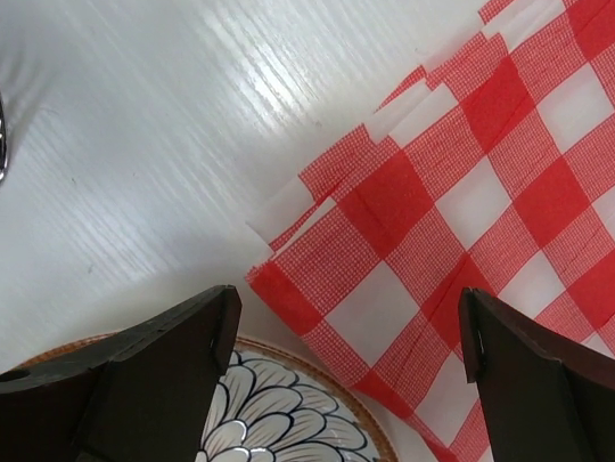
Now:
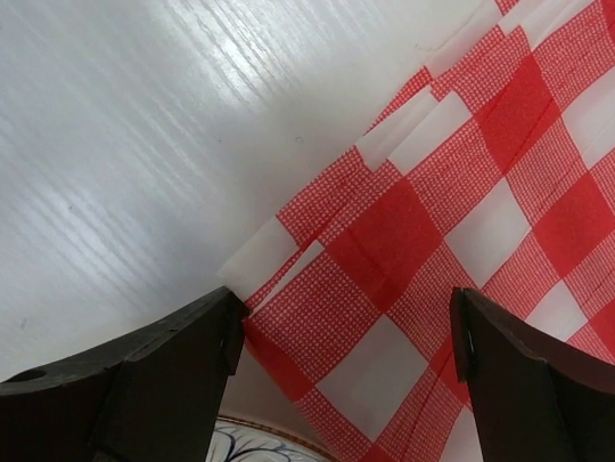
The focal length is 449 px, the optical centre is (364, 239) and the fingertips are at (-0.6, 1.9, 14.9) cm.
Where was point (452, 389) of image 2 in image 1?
[441, 334]
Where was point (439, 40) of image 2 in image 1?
[433, 45]
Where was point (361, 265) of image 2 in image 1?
[365, 218]
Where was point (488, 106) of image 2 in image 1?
[471, 96]
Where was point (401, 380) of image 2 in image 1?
[397, 321]
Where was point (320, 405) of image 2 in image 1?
[328, 334]
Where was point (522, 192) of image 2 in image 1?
[502, 170]
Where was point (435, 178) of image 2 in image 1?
[427, 152]
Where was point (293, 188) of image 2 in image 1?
[313, 155]
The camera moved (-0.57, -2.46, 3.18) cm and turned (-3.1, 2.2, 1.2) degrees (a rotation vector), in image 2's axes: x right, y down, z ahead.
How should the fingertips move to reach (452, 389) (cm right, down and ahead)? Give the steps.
Same point in image 1: (441, 334)
Lens distortion: small
With the camera's turn undone = (441, 334) rotated by (3.1, -2.2, -1.2) degrees = (424, 307)
Disparity in y = 307 − 389 = -82 px
Pixels from centre = 307 − 239 = 68 px
Depth = (focal length × move down − pixels from centre × move ahead) ÷ disparity = (449 × (-2.46) − 68 × 3.18) ÷ (-82) = (-1104.54 − 216.24) ÷ (-82) = -1320.78 ÷ (-82) = 16.1 cm
Right of the camera = (x − centre x) × depth ÷ focal length = (452 − 364) × 16.1 ÷ 449 = 3.2 cm
Down from the camera = (y − centre y) × depth ÷ focal length = (389 − 239) × 16.1 ÷ 449 = 5.4 cm
From the fingertips = (right, down, depth) − fingertips = (3.2, 5.4, 16.1) − (-0.6, 1.9, 14.9) = (3.8, 3.5, 1.2) cm
Is that point where the fingertips would close? no
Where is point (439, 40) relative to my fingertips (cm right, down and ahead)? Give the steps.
Same point in image 1: (433, 45)
Lens distortion: small
With the camera's turn undone = (433, 45) rotated by (3.1, -2.2, -1.2) degrees = (413, 15)
Disparity in x = 413 − 439 = -26 px
Pixels from centre = 413 − 364 = 49 px
Depth = (focal length × move right − pixels from centre × move ahead) ÷ disparity = (449 × (-0.57) − 49 × 3.18) ÷ (-26) = (-255.93 − 155.82) ÷ (-26) = -411.75 ÷ (-26) = 15.8 cm
Right of the camera = (x − centre x) × depth ÷ focal length = (439 − 364) × 15.8 ÷ 449 = 2.6 cm
Down from the camera = (y − centre y) × depth ÷ focal length = (40 − 239) × 15.8 ÷ 449 = -7.0 cm
From the fingertips = (right, down, depth) − fingertips = (2.6, -7.0, 15.8) − (-0.6, 1.9, 14.9) = (3.2, -8.9, 0.9) cm
Is that point where the fingertips would close? no
